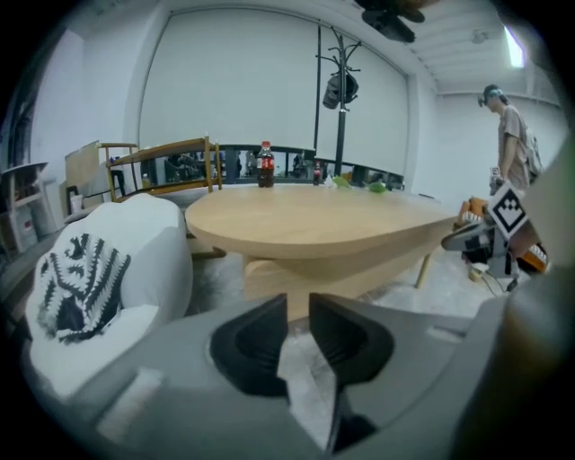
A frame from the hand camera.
Question: distance camera the cola bottle located at 267,164
Roughly is fine.
Answer: Approx. 43 centimetres

Question: distance camera the spot at pixel 360,171
Roughly is fine.
Answer: Approx. 172 centimetres

Question: distance camera the spot at pixel 384,171
Roughly is fine.
Answer: Approx. 175 centimetres

Question: distance camera the spot at pixel 201,226
Roughly is fine.
Answer: Approx. 13 centimetres

Question: distance camera the spot at pixel 263,196
Roughly is fine.
Answer: Approx. 30 centimetres

Question: distance camera the spot at pixel 181,248
Roughly is fine.
Answer: Approx. 35 centimetres

Question: What's the distance between the cola bottle located at 267,164 and the spot at pixel 181,248? Roughly is fine.
Answer: Approx. 39 centimetres

Question: From where this photo was taken, how far away is the spot at pixel 252,148? Roughly is fine.
Answer: Approx. 116 centimetres

